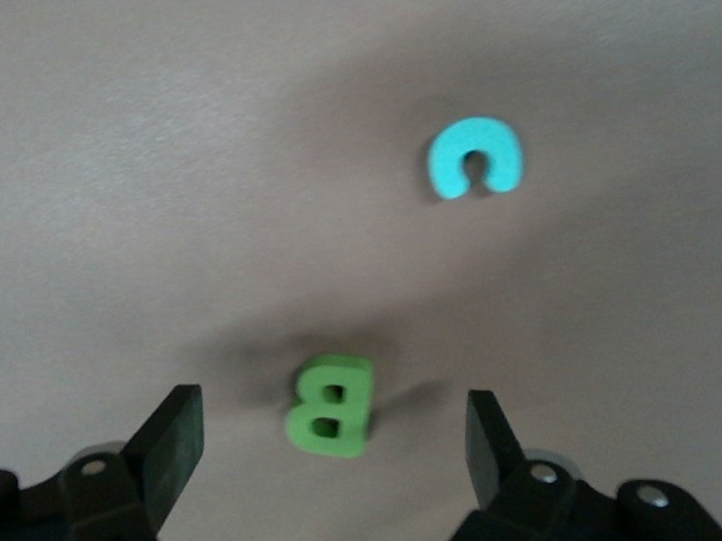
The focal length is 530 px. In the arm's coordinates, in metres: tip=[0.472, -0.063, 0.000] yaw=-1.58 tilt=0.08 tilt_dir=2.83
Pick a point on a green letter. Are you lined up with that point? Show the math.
Green letter: at (328, 420)
Going straight down, the gripper lands at: (335, 414)
Gap right in the image: about -0.003 m
Gap up in the image: about -0.005 m
Image right, in the arm's axes = (cos(yaw), sin(yaw)) = (cos(-1.58), sin(-1.58)) = (-0.009, -1.000)
Image up, in the arm's axes = (-sin(yaw), cos(yaw)) = (1.000, -0.009)
Move = gap right * image right + gap up * image up = -0.003 * (-0.009, -1.000) + (-0.005) * (1.000, -0.009) = (-0.005, 0.003) m
New position = tip + move = (0.472, -0.063) + (-0.005, 0.003) = (0.467, -0.060) m
Distance to move = sqrt((-0.005)^2 + 0.003^2) = 0.006 m
Lined up (within 0.02 m)? 0.006 < 0.02, so yes
